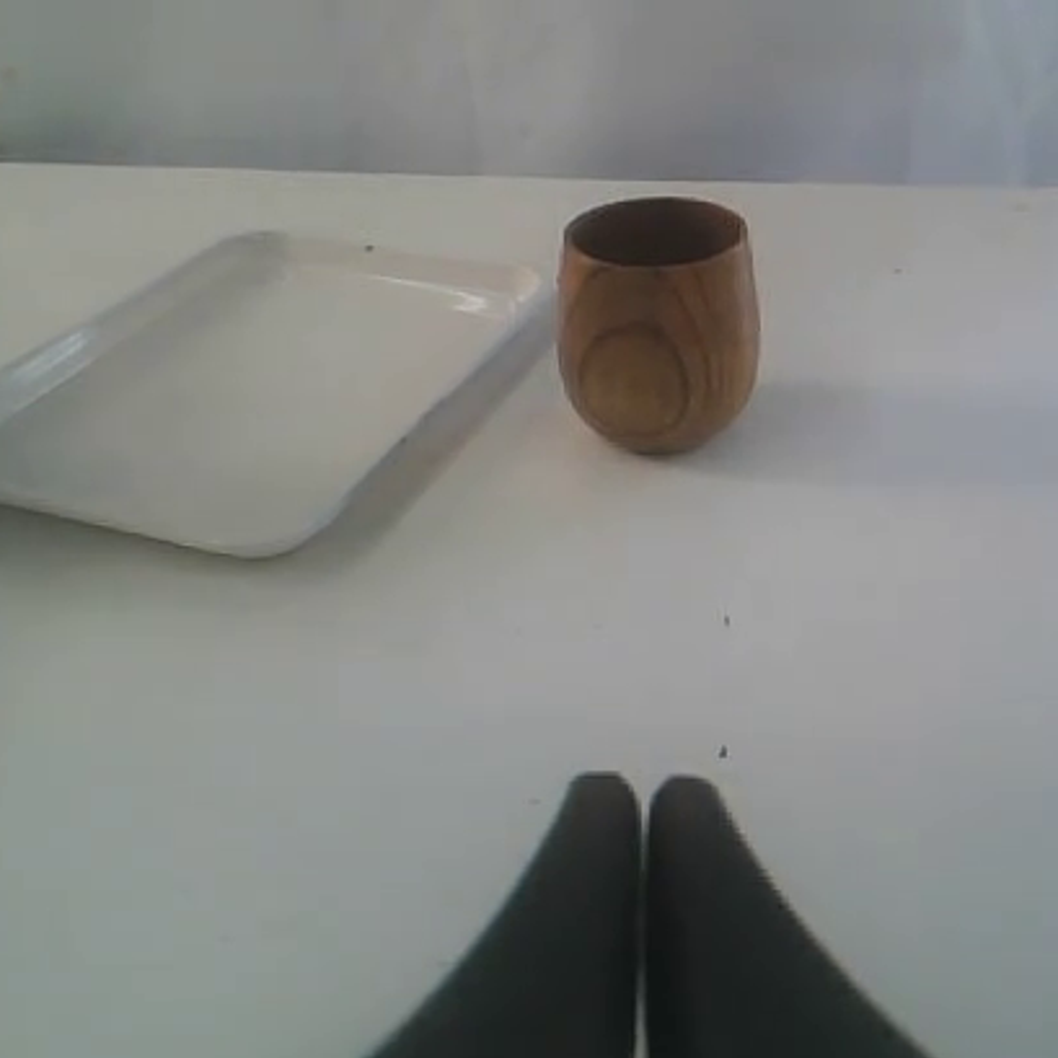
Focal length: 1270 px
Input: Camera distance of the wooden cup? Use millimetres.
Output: 442
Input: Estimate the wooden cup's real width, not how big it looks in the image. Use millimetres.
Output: 72
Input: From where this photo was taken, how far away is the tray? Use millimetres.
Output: 523
